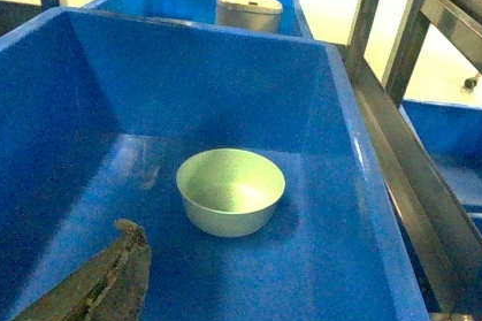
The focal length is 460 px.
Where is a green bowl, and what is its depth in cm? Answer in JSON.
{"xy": [230, 190], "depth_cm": 56.7}
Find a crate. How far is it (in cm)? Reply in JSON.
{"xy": [383, 237], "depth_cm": 28.7}
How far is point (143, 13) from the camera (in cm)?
92.2
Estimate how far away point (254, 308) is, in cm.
42.9
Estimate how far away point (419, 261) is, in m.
0.562
